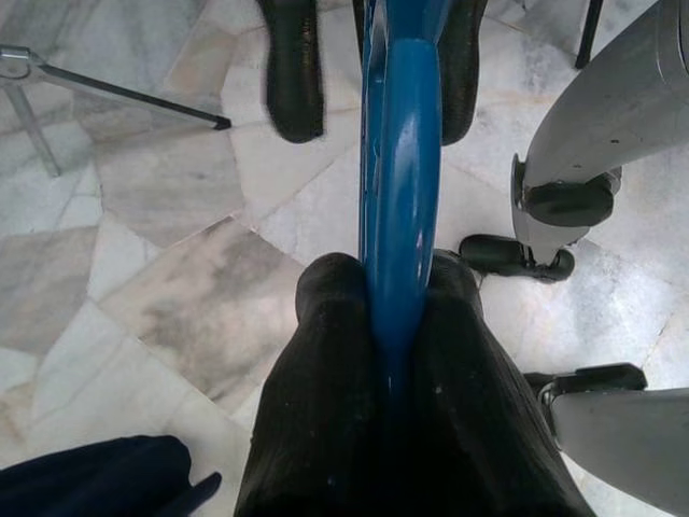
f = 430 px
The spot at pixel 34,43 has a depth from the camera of 98.4 cm.
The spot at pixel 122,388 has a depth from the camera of 79.9 cm.
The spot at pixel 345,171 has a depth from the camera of 82.5 cm.
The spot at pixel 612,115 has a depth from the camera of 29.7 cm.
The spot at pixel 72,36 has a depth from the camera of 97.4 cm.
